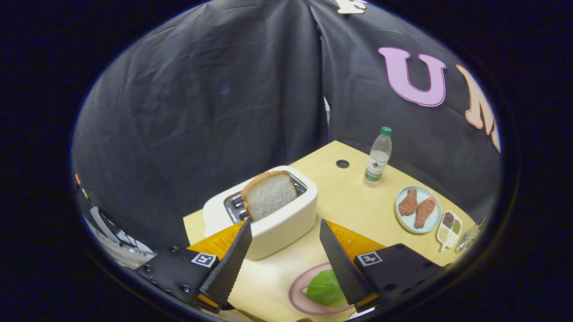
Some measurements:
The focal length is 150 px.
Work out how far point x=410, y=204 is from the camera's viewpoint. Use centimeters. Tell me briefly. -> Around 32.8 centimetres.
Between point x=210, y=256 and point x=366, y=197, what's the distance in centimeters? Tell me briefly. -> Looks like 45.6 centimetres.
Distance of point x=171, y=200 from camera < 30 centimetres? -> no
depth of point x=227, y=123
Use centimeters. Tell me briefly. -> 54.3 centimetres.
